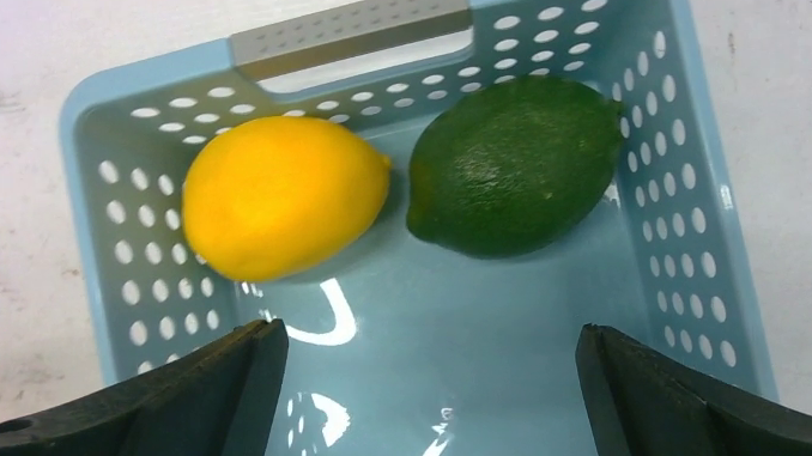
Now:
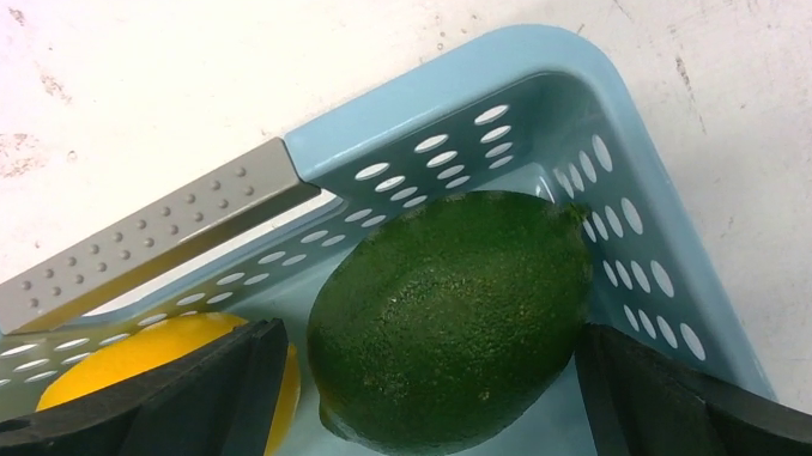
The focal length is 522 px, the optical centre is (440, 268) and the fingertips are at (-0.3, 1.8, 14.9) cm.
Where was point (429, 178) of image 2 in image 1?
[527, 56]
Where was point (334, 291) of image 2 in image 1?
[436, 131]
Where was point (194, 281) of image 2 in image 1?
[339, 87]
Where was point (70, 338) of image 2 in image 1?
[247, 100]
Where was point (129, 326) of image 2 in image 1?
[279, 111]
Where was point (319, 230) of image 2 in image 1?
[439, 73]
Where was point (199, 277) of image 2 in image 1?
[343, 84]
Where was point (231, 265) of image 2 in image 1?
[369, 82]
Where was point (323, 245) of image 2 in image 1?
[429, 97]
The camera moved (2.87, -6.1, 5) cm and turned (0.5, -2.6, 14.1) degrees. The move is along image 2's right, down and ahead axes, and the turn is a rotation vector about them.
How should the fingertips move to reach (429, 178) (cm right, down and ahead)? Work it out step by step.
Same point in image 1: (527, 56)
Lens distortion: small
Corrected for the turn = (527, 56) rotated by (-0.5, 2.6, -14.1) degrees = (497, 42)
Parallax in y = 42 - 178 = -136 px
Pixels from centre = 42 - 268 = -226 px
Depth = (focal length · move down - pixels from centre · move ahead) / parallax = (522 · (-6.1) - (-226) · 5) / (-136) = (-3184.2 - (-1130)) / (-136) = -2054.2 / (-136) = 15.1 cm
Right of the camera = (x - centre x) · depth / focal length = (429 - 440) · 15.1 / 522 = -0.3 cm
Down from the camera = (y - centre y) · depth / focal length = (178 - 268) · 15.1 / 522 = -2.6 cm
Offset = (right, down, depth) - fingertips = (-0.3, -2.6, 15.1) - (-0.3, 1.8, 14.9) = (0.0, -4.4, 0.2) cm
Between the fingers? no
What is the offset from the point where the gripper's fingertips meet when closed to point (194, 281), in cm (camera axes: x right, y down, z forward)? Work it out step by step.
Same point in image 1: (339, 87)
Lens distortion: small
Corrected for the turn = (339, 87) rotated by (-0.5, 2.6, -14.1) degrees = (324, 121)
Parallax in y = 121 - 281 = -160 px
Pixels from centre = 121 - 268 = -147 px
Depth = (focal length · move down - pixels from centre · move ahead) / parallax = (522 · (-6.1) - (-147) · 5) / (-160) = (-3184.2 - (-735)) / (-160) = -2449.2 / (-160) = 15.3 cm
Right of the camera = (x - centre x) · depth / focal length = (194 - 440) · 15.3 / 522 = -7.2 cm
Down from the camera = (y - centre y) · depth / focal length = (281 - 268) · 15.3 / 522 = 0.4 cm
Offset = (right, down, depth) - fingertips = (-7.2, 0.4, 15.3) - (-0.3, 1.8, 14.9) = (-6.9, -1.4, 0.4) cm
Between the fingers? no
